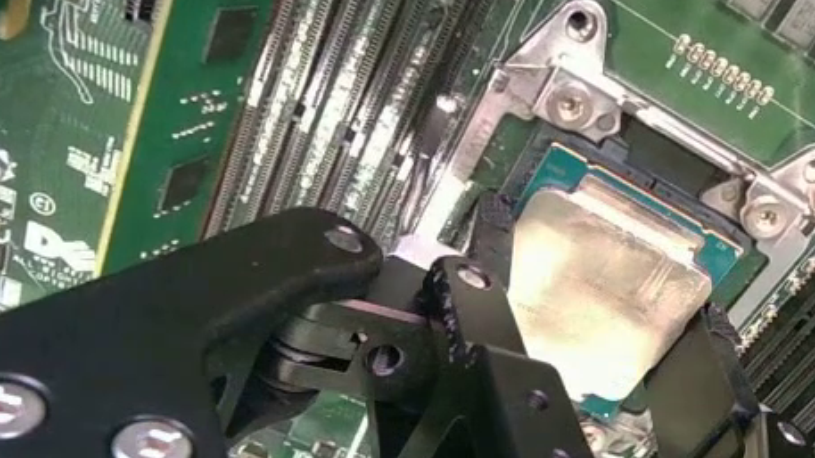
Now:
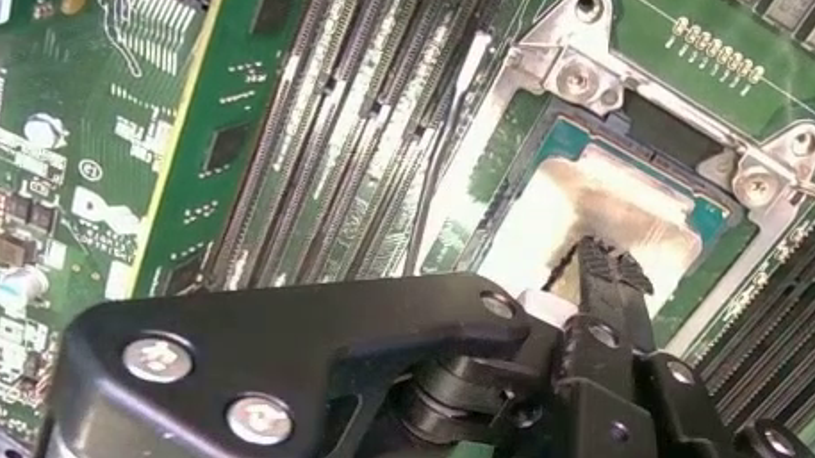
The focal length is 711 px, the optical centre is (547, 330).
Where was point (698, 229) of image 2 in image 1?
[707, 269]
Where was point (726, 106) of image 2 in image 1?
[733, 130]
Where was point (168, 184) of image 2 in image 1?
[118, 222]
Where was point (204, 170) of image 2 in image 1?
[159, 209]
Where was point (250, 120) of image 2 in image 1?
[210, 152]
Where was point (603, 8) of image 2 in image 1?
[597, 25]
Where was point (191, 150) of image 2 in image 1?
[142, 188]
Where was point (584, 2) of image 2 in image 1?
[576, 19]
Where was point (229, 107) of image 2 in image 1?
[184, 142]
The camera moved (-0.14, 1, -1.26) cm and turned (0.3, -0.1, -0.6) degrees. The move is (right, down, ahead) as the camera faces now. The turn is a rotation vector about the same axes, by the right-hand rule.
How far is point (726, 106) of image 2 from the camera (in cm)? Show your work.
In image 1: (733, 130)
Lens distortion: small
Without the rotation = (733, 130) rotated by (-0.3, 0.1, 0.6) degrees = (736, 136)
Disparity in y = 136 - 106 = 30 px
Pixels from centre = 136 - 330 = -194 px
Depth = (focal length × move down - pixels from centre × move ahead) / disparity = (711 × 1 - (-194) × (-1.26)) / 30 = (711 - 244.44) / 30 = 466.56 / 30 = 15.6 cm
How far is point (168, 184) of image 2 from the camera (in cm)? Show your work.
In image 1: (118, 222)
Lens distortion: small
Without the rotation = (118, 222) rotated by (-0.3, 0.1, 0.6) degrees = (121, 221)
Disparity in x = 121 - 168 = -47 px
Pixels from centre = 121 - 547 = -426 px
Depth = (focal length × move right - pixels from centre × move ahead) / disparity = (711 × (-0.14) - (-426) × (-1.26)) / (-47) = (-99.54 - 536.76) / (-47) = -636.3 / (-47) = 13.5 cm
